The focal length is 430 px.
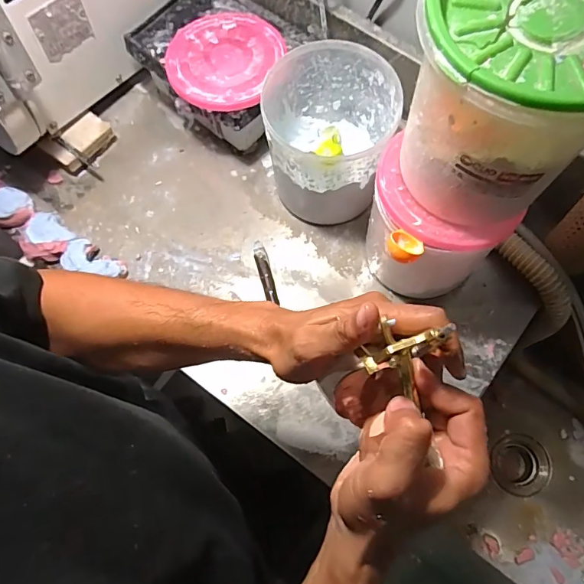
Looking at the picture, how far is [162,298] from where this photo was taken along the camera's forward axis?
1.165 ft

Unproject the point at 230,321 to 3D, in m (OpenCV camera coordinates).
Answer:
(-0.046, 0.025, 0.333)

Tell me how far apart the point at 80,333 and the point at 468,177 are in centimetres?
34.3

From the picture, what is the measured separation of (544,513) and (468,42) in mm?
786

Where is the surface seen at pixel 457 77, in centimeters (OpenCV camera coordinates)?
(10.8, -13.7, 29.4)

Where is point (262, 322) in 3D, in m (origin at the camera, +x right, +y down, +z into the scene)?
(-0.021, 0.025, 0.326)

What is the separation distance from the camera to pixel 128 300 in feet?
1.160

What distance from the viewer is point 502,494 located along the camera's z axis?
0.750m

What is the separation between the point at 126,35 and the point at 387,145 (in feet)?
1.331

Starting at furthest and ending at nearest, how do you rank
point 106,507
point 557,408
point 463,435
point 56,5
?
1. point 557,408
2. point 56,5
3. point 106,507
4. point 463,435

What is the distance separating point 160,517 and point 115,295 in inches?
7.20

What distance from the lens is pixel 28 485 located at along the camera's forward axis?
0.231 m

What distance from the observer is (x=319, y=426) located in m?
0.520

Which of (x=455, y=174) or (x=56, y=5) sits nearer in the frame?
(x=455, y=174)

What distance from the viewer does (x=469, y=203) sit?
39.4 centimetres

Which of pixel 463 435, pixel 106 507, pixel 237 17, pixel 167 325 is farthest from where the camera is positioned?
pixel 237 17

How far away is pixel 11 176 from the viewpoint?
662mm

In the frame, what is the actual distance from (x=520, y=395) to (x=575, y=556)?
0.945 ft

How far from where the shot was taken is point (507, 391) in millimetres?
806

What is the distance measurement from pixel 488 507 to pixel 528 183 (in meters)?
0.633

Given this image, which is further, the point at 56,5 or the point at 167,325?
the point at 56,5

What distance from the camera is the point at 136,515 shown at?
0.313 metres

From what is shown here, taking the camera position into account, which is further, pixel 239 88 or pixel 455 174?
pixel 239 88
